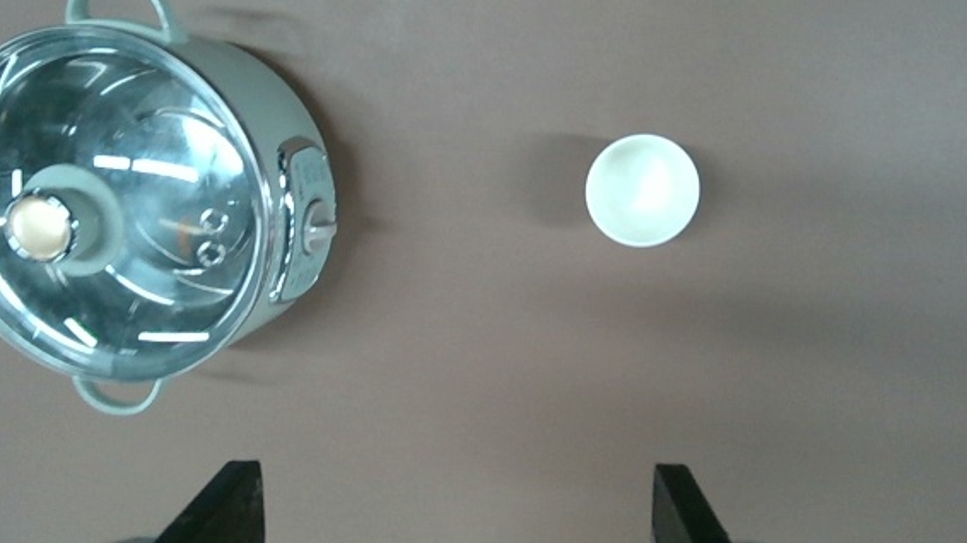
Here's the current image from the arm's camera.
(1) How much further along its pointing direction must the tool tip go to reach the level of the cup?
[A] 32.0 cm
[B] 10.3 cm
[C] 5.8 cm
[D] 18.1 cm
Solution: A
(2) How much further along its pointing direction must the tool tip go to reach the level of the pot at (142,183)?
[A] 34.0 cm
[B] 50.4 cm
Solution: A
(3) Identify whether the pot is left or right of the gripper in the image.
[A] left
[B] right
Solution: A
(4) What left-right and up-down translation of the end effector aligns it with the cup, leaving depth alone?
[A] 11.3 cm left, then 8.6 cm down
[B] 11.3 cm right, then 8.6 cm up
[C] 11.3 cm left, then 8.6 cm up
[D] 11.3 cm right, then 8.6 cm down
Solution: B
(5) How much up-down offset separates the pot from the TCP's approach line in the tool frame?
[A] 8.3 cm up
[B] 8.3 cm down
Solution: A
